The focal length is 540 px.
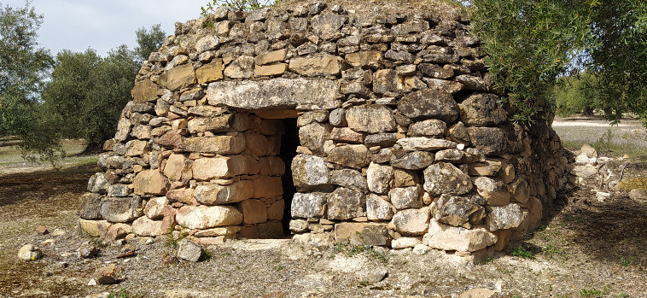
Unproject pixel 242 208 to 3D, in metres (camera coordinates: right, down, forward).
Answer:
(-1.05, 0.78, 7.24)

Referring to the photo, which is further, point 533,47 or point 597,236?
point 597,236

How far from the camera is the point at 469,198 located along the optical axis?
5.81 meters

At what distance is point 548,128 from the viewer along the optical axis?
8454mm

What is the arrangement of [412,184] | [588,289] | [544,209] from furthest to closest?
[544,209] > [412,184] > [588,289]

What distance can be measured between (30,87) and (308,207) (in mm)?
10612

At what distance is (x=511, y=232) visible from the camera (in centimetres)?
636

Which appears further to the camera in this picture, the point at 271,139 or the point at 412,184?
the point at 271,139

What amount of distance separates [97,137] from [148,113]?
16.0 meters

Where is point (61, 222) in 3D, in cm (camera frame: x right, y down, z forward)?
(-425, 119, 922)

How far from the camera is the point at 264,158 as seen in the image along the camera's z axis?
7.69 m

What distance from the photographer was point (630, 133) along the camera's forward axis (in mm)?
16212

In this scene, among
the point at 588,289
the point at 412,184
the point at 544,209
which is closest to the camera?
the point at 588,289

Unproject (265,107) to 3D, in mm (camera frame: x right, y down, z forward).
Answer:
(-719, -521, 6794)

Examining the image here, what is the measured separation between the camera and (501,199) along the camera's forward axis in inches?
237

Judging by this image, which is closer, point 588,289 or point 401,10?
point 588,289

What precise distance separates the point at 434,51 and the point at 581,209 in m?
3.61

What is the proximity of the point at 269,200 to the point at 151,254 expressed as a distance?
67.7 inches

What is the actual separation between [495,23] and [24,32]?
1177cm

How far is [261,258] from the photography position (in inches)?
248

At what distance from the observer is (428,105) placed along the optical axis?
5.98 metres

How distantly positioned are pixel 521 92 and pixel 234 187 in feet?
12.1

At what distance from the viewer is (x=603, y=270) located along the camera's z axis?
5.56 metres
